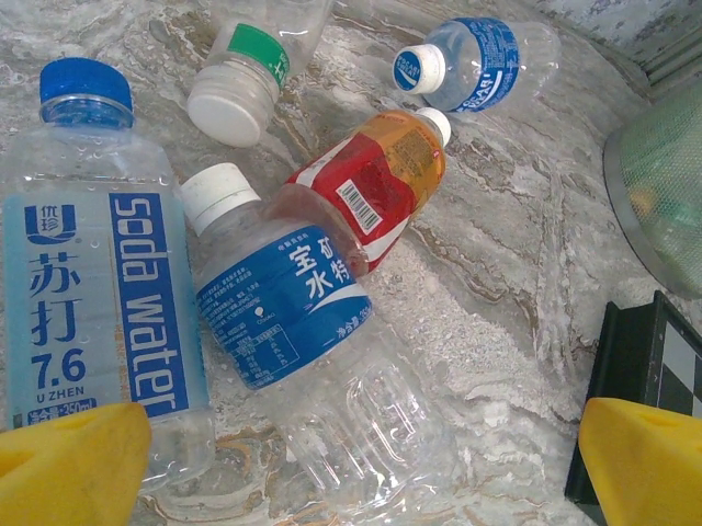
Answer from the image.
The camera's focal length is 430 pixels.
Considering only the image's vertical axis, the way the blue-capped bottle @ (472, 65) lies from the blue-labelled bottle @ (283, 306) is up.
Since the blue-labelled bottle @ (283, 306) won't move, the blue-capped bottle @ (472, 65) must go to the left in the image to meet it.
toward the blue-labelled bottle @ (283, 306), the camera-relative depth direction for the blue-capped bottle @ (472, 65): closer
